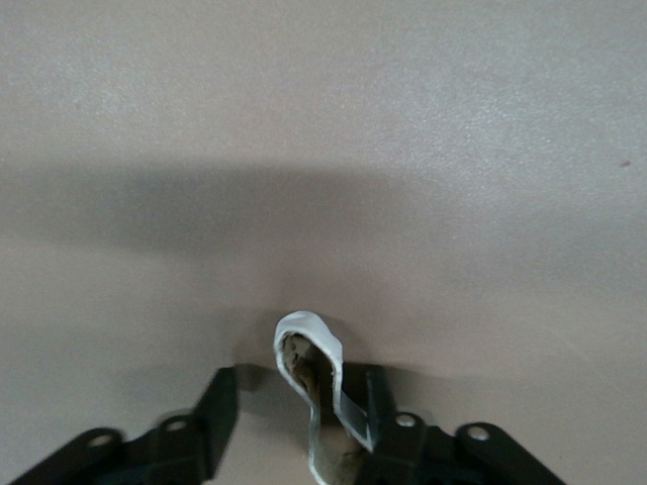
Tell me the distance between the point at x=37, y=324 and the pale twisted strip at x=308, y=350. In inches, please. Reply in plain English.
About 4.3in, straight-line.

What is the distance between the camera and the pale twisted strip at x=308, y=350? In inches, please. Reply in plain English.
5.7in.

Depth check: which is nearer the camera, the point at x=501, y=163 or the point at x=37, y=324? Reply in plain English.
The point at x=501, y=163 is nearer the lens.

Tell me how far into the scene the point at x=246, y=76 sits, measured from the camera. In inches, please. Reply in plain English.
The depth is 5.1in.

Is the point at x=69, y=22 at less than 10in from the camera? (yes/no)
Yes

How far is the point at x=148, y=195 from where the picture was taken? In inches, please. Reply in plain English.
5.5in or so.

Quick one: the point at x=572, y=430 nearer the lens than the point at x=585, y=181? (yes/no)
No

